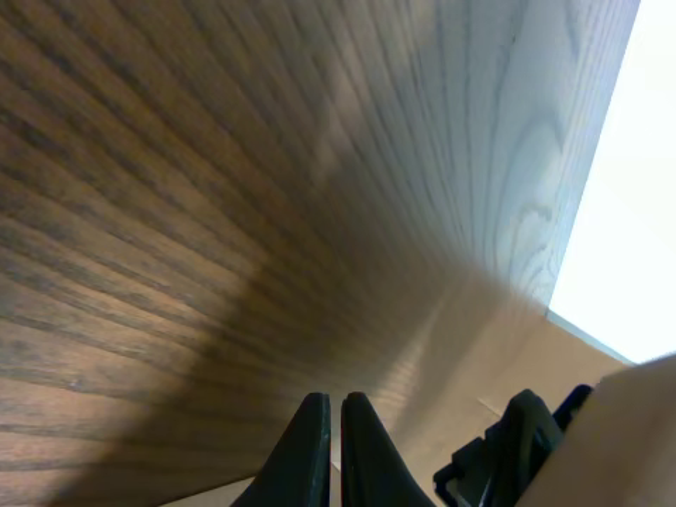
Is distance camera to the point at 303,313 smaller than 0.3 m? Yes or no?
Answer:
yes
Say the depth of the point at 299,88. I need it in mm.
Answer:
It's roughly 103 mm from the lens.
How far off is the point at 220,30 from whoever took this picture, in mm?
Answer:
81 mm from the camera.
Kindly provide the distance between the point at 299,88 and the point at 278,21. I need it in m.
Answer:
Estimated: 0.016 m.
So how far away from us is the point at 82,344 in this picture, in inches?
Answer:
The depth is 3.9 in.
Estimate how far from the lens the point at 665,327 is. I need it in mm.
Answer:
I'd estimate 629 mm.
